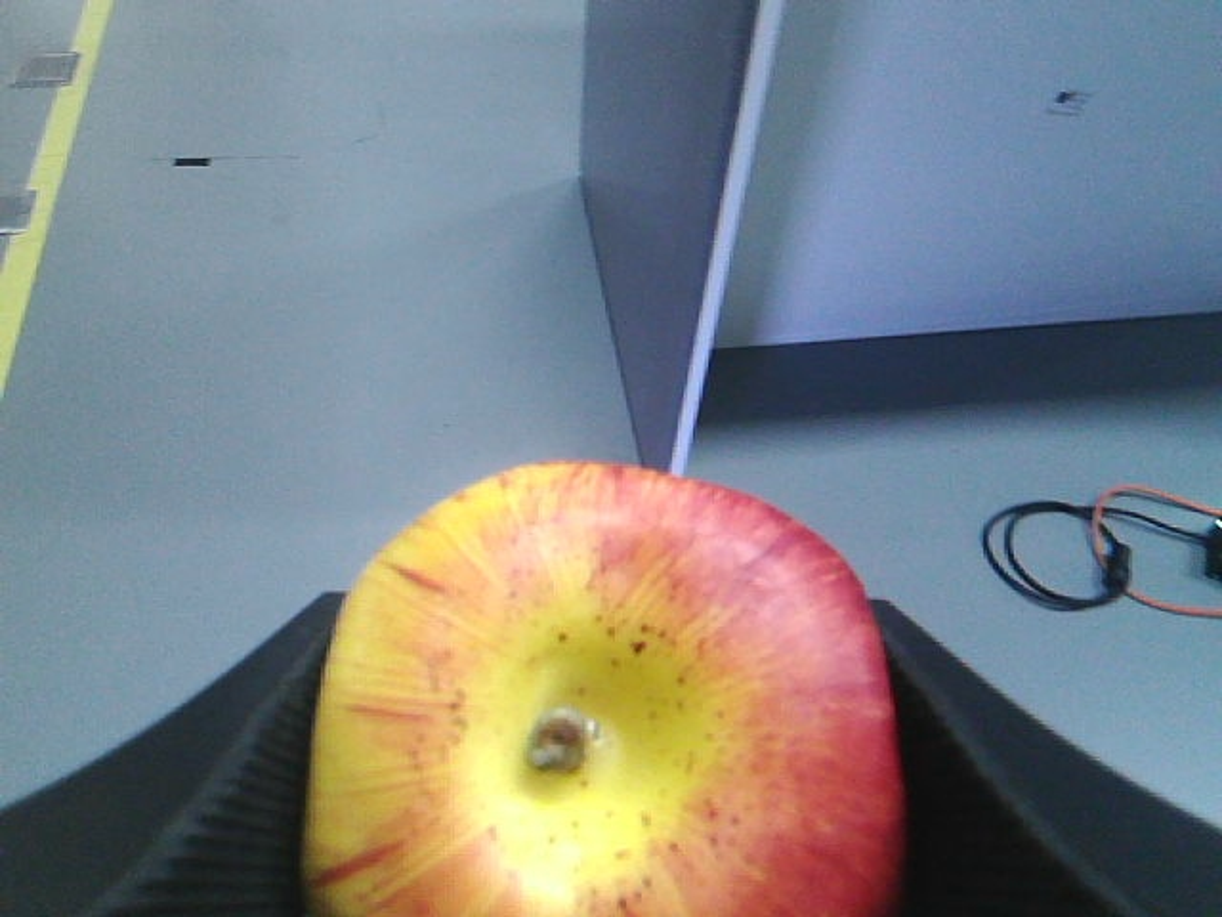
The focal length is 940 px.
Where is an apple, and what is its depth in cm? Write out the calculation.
Pixel: (604, 698)
Edges: (321, 689), (888, 689)
Apparent size = 888 - 321 = 567 px
Physical size ~ 5.8 cm
Depth = focal length * physical size / apparent size = 940 * 5.8 / 567 = 9.6 cm
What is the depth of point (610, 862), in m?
0.087
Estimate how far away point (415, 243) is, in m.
1.674
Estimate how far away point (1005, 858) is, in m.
0.078
